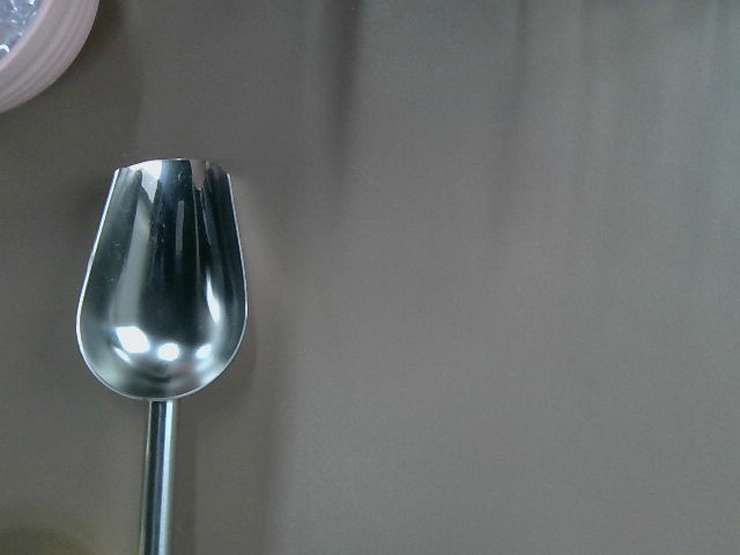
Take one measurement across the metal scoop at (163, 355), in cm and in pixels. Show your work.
True span ≈ 8.7 cm
Edges: (77, 330), (222, 372)
Span in the image = √((222 - 77)² + (372 - 330)²) = 151 px
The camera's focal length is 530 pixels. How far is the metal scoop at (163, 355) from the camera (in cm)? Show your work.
Depth = focal length × true span / span in the image = 530 × 8.7 / 151 = 30.5 cm
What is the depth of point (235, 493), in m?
0.356
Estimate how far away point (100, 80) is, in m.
0.342
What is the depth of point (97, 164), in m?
0.345
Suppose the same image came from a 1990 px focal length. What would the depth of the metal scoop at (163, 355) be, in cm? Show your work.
Depth = focal length × true span / span in the image = 1990 × 8.7 / 151 = 114.7 cm
